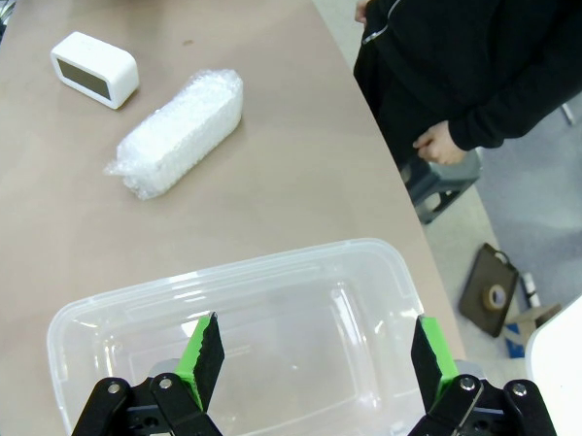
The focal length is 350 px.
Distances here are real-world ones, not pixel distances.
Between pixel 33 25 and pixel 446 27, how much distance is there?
724 mm

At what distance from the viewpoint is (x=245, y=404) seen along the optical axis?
0.34 meters

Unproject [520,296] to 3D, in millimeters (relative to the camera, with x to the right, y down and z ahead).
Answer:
(1177, 403, 1511)

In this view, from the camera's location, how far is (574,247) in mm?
1750

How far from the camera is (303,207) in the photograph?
0.43 metres

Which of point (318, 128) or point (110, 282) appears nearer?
point (110, 282)

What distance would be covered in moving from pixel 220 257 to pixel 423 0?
1.645ft

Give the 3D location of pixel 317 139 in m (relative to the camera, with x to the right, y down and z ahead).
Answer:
(0.035, -0.106, 0.465)

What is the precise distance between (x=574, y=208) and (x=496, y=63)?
7.032ft

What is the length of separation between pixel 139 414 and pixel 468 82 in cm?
60.6

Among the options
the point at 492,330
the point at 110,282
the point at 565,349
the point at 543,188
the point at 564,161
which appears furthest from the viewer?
the point at 564,161

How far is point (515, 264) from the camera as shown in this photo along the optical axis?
157.8 cm

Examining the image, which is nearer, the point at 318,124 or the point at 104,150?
the point at 104,150

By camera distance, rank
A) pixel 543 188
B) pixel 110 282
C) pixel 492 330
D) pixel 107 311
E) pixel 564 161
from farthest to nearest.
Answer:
pixel 564 161
pixel 543 188
pixel 492 330
pixel 110 282
pixel 107 311

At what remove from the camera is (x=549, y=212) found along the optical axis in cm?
176.7

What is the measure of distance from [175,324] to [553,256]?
2.14 meters

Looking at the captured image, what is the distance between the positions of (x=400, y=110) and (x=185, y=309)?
1.728 feet

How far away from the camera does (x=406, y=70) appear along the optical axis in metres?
0.56

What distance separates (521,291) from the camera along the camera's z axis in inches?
59.99

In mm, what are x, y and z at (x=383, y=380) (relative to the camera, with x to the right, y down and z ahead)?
(106, 187, 367)

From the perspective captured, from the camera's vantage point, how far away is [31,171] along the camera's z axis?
37.1cm

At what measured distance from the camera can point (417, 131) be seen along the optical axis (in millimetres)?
662

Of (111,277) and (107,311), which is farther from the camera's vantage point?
(111,277)
